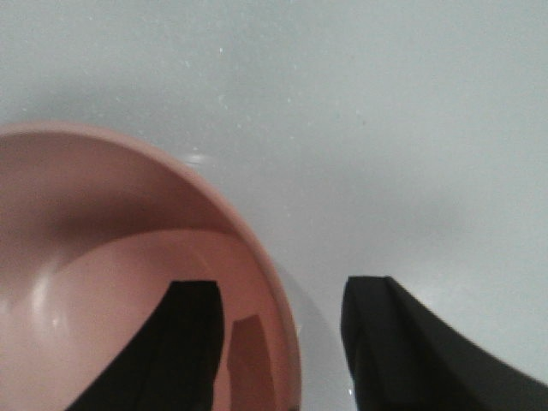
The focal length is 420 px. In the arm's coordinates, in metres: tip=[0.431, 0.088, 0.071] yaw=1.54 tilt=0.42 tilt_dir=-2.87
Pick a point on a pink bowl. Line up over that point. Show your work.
Pink bowl: at (107, 220)
Where the gripper would land: (282, 310)
Offset right in the image: about -0.068 m
Offset up in the image: about 0.026 m
Image right, in the arm's axes = (cos(yaw), sin(yaw)) = (cos(1.54), sin(1.54)) = (0.031, 1.000)
Image up, in the arm's axes = (-sin(yaw), cos(yaw)) = (-1.000, 0.031)
Move = offset right * image right + offset up * image up = -0.068 * (0.031, 1.000) + 0.026 * (-1.000, 0.031) = (-0.028, -0.067) m
Target = tip + move = (0.431, 0.088) + (-0.028, -0.067) = (0.403, 0.021) m
Length of the move = sqrt((-0.028)^2 + (-0.067)^2) = 0.073 m
Lined up before the move (within 0.02 m)? 0.073 >= 0.02, so no
